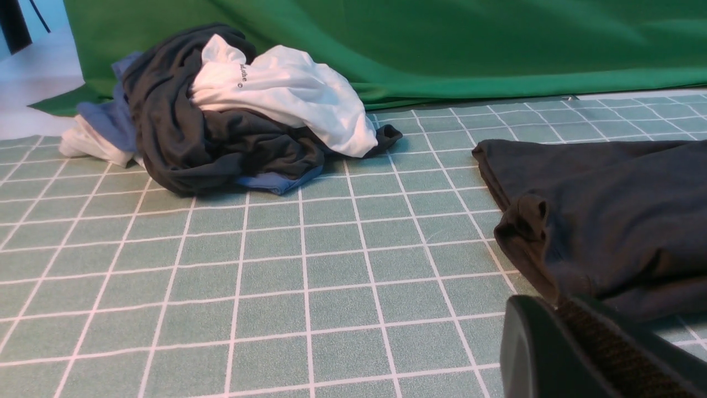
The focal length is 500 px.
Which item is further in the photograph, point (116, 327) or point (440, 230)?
point (440, 230)

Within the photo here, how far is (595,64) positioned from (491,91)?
14.9 cm

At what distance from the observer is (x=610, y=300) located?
0.312 m

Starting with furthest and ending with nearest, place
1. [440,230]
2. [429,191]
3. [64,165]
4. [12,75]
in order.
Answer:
[12,75]
[64,165]
[429,191]
[440,230]

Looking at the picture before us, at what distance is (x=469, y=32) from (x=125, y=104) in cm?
40.6

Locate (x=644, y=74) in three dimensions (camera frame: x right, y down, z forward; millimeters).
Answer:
(383, -172, 663)

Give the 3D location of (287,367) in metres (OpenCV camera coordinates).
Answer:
(-0.041, 0.097, 0.299)

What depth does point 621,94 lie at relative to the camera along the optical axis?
649 mm

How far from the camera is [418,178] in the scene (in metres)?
0.484

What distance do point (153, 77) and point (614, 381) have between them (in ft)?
1.578

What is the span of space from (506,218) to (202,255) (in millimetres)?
236

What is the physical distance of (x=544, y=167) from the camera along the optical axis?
479mm

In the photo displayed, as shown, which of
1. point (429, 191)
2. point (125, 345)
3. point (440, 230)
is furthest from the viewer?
point (429, 191)

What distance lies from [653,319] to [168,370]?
297mm

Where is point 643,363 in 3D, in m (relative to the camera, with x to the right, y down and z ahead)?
(0.048, 0.026, 0.084)

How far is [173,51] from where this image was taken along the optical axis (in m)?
0.496

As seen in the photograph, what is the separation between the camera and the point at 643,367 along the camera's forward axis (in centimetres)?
8.5

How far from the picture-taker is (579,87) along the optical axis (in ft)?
2.133

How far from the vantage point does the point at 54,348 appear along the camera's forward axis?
315mm

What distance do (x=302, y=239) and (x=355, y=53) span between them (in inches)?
12.36

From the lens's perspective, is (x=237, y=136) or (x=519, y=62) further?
(x=519, y=62)

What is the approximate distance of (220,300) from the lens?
348 millimetres

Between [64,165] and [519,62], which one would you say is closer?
[64,165]
